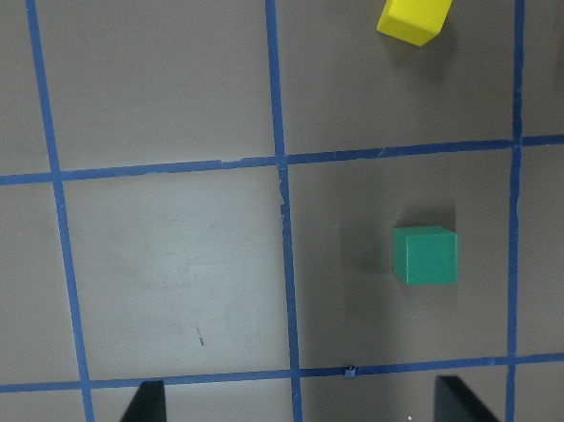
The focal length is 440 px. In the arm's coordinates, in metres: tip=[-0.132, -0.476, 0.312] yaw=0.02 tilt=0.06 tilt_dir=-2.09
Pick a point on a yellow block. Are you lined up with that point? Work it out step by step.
Yellow block: at (413, 21)
Where the gripper would land: (282, 238)
Gap right in the image ≈ 0.115 m
Gap up in the image ≈ 0.204 m
Image right, in the arm's axes = (cos(yaw), sin(yaw)) = (cos(0.02), sin(0.02)) = (1.000, 0.020)
Image up, in the arm's axes = (-sin(yaw), cos(yaw)) = (-0.020, 1.000)
Move = gap right × image right + gap up × image up = 0.115 × (1.000, 0.020) + 0.204 × (-0.020, 1.000) = (0.111, 0.206) m
Goal = tip + move = (-0.132, -0.476) + (0.111, 0.206) = (-0.021, -0.270) m
Distance to move = √(0.111² + 0.206²) = 0.234 m
Lined up (within 0.02 m)? 0.234 ≥ 0.02, so no
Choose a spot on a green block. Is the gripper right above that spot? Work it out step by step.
Green block: at (425, 251)
Where the gripper would land: (282, 238)
Gap right in the image ≈ 0.137 m
Gap up in the image ≈ -0.006 m
Image right, in the arm's axes = (cos(yaw), sin(yaw)) = (cos(0.02), sin(0.02)) = (1.000, 0.020)
Image up, in the arm's axes = (-sin(yaw), cos(yaw)) = (-0.020, 1.000)
Move = gap right × image right + gap up × image up = 0.137 × (1.000, 0.020) + (-0.006) × (-0.020, 1.000) = (0.137, -0.003) m
Goal = tip + move = (-0.132, -0.476) + (0.137, -0.003) = (0.005, -0.479) m
Distance to move = √(0.137² + (-0.003)²) = 0.137 m
Lined up (within 0.02 m)? 0.137 ≥ 0.02, so no
